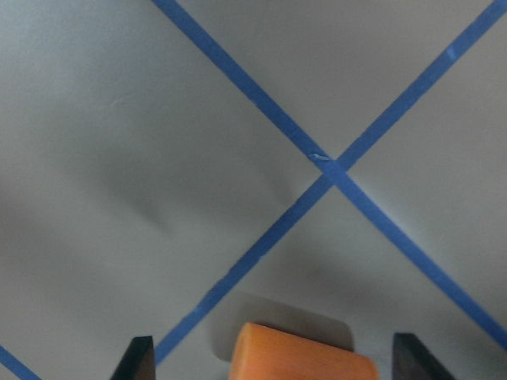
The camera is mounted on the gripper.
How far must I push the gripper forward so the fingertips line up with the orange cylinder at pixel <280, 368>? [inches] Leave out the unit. 2.3
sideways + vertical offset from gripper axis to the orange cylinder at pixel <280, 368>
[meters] 0.010 to the right, 0.043 down
